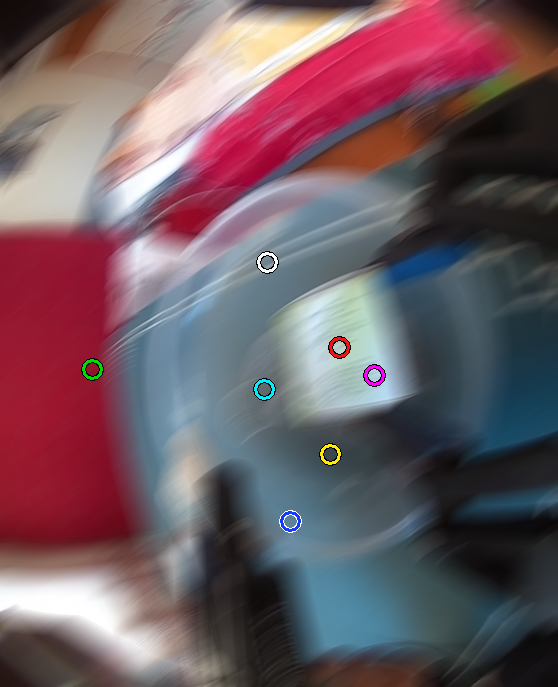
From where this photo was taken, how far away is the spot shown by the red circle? About 0.097 meters.
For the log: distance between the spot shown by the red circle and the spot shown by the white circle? About 0.107 meters.
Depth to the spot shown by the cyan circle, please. About 0.182 meters.
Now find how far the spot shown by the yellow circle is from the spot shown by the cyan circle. About 0.064 meters.
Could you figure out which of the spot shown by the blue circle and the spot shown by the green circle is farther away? The spot shown by the green circle.
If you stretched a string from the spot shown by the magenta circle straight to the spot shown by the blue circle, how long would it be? About 0.113 meters.
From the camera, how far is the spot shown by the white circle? About 0.178 meters.
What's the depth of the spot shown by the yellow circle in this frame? About 0.149 meters.
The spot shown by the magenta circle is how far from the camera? About 0.090 meters.
